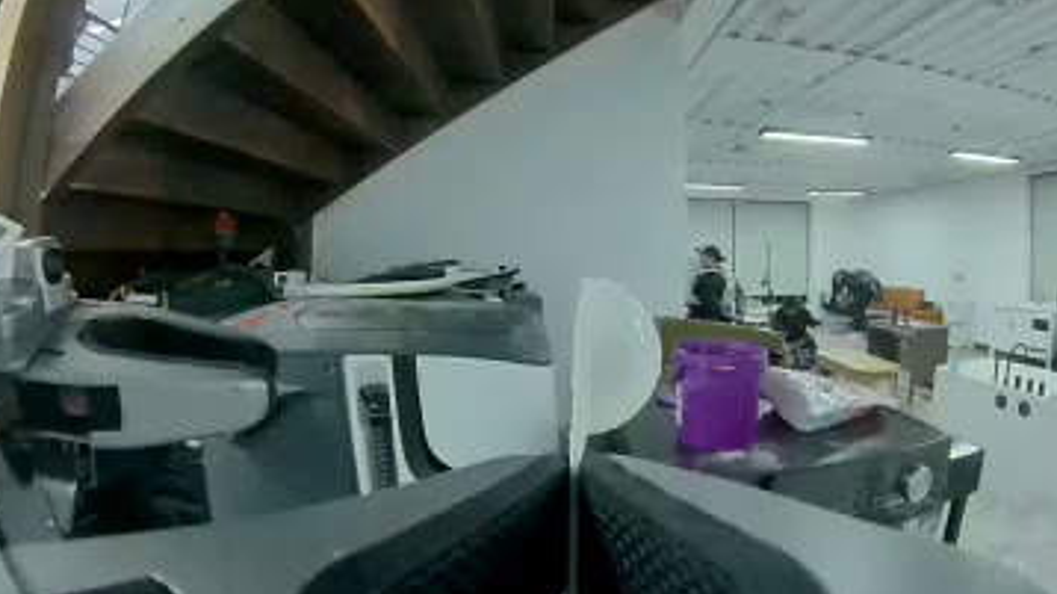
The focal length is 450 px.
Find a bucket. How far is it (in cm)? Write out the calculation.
Position in the image: (718, 376)
Endpoints: (677, 396), (757, 396)
Apparent size = 757 − 677 = 80 px
Actual size ≈ 13.5 cm
Depth = focal length × actual size / apparent size = 450 × 13.5 / 80 = 75.9 cm
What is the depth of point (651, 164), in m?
2.143
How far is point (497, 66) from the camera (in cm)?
185.4
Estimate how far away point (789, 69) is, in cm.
291.8
